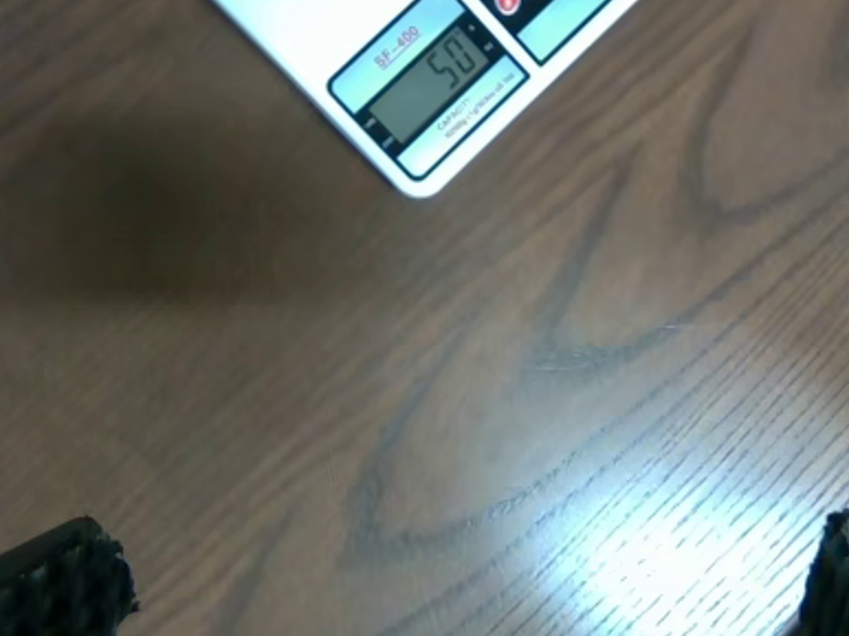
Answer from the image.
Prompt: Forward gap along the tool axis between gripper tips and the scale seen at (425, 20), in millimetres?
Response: 250 mm

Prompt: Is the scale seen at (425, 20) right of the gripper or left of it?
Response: left

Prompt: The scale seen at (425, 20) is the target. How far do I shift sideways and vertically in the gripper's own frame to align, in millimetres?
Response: left 19 mm, up 54 mm

